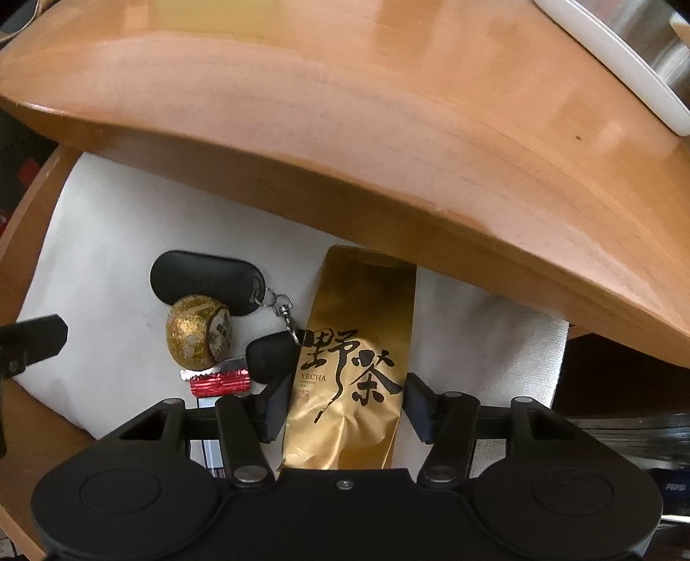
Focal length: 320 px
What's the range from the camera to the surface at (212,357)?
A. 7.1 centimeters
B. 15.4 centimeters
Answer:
B.
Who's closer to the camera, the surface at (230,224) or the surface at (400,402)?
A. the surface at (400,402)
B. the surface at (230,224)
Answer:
A.
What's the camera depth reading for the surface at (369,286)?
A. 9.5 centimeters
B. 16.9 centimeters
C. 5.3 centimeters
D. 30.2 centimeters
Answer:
B.
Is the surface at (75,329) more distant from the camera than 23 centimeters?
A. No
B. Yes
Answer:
A.
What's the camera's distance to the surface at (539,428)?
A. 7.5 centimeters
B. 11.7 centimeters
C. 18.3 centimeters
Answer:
A.
